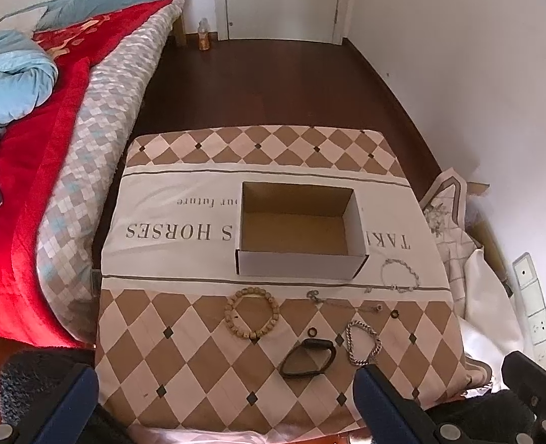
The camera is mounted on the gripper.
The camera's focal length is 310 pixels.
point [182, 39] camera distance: 1.943 m
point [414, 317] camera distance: 0.435 m
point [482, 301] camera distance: 0.722 m
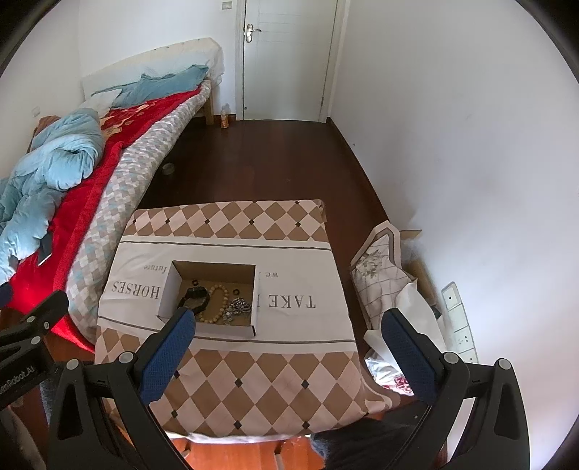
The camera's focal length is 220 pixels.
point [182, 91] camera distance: 1.263 m
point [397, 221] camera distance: 1.074 m
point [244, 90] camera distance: 1.750 m
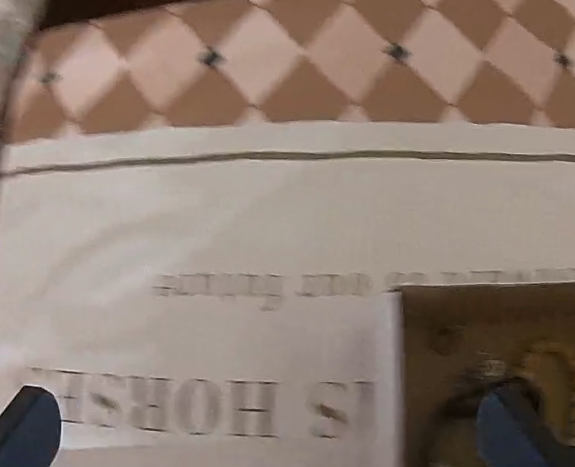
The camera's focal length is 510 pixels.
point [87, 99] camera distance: 0.313 m
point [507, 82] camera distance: 0.298 m
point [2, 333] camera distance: 0.260 m
